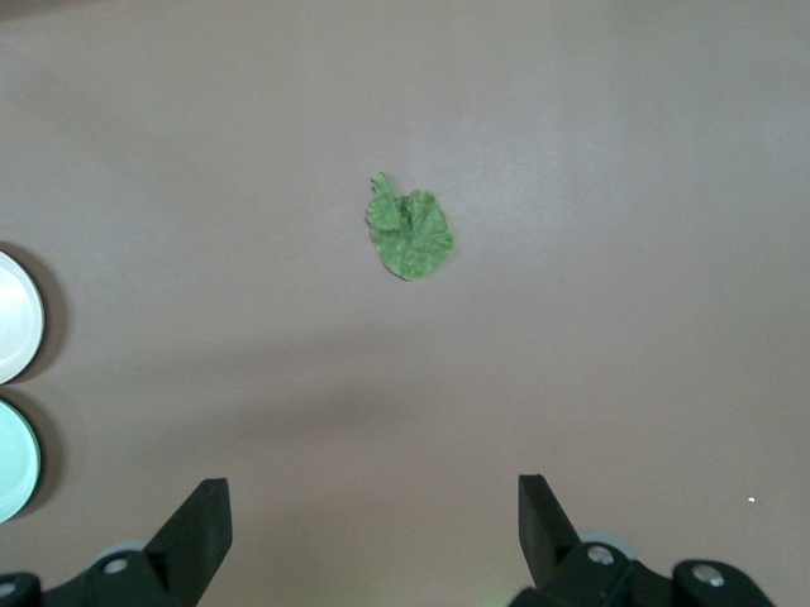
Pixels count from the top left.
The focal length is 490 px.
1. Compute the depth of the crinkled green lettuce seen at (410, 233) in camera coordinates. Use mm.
The camera is 651 millimeters from the crinkled green lettuce seen at (410, 233).
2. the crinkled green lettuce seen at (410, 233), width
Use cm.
Roughly 10.0 centimeters.
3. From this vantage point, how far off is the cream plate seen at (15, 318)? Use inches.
The camera is 25.4 inches from the cream plate seen at (15, 318).
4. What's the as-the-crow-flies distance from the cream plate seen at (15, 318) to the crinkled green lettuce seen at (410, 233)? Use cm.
Close to 53.7 centimeters.
